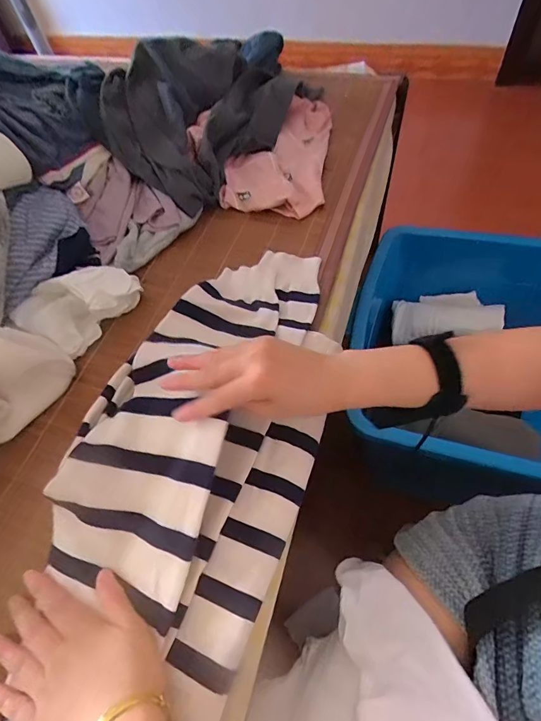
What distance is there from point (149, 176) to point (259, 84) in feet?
0.809

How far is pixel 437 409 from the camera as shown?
14.52 inches

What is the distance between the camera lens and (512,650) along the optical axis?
34.1cm

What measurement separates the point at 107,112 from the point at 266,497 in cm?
57.8

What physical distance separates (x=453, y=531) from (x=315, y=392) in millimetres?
248

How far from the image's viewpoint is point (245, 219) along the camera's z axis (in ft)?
1.957

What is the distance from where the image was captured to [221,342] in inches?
17.63

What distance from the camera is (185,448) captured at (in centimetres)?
34.8

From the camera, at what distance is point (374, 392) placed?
1.138 ft

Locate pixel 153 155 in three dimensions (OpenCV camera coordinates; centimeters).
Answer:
(-16.8, -29.6, 57.8)

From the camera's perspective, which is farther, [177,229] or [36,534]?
[177,229]

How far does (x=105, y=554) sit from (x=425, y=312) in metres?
0.709

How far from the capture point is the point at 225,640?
30.8cm

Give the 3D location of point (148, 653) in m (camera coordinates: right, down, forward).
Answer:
(-0.090, 0.217, 0.297)

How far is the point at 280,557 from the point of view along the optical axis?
0.343 meters

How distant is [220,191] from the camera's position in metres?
0.615

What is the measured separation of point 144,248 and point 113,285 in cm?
10.1

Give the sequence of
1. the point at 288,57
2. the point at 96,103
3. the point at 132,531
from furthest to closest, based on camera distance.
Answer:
the point at 288,57 > the point at 96,103 > the point at 132,531

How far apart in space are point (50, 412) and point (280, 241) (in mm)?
354

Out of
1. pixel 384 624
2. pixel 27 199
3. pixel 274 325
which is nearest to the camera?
pixel 384 624

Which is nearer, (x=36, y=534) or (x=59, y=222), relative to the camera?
(x=36, y=534)

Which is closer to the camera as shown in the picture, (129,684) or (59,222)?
(129,684)

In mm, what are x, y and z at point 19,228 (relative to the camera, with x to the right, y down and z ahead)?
(-311, -164, 497)
